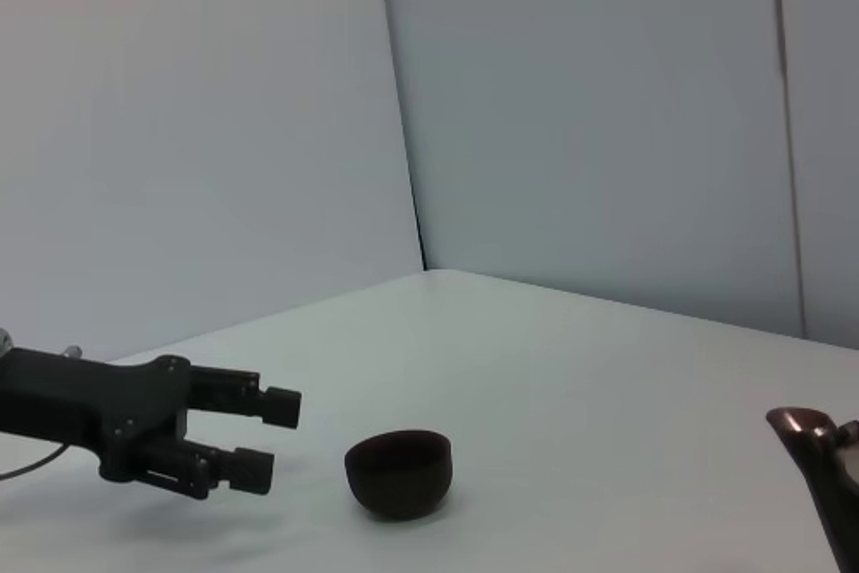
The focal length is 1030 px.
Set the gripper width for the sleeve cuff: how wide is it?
I can't find the sleeve cuff in this picture.
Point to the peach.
No peach in view, so I can't say.
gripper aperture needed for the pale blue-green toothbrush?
There isn't a pale blue-green toothbrush in this view.
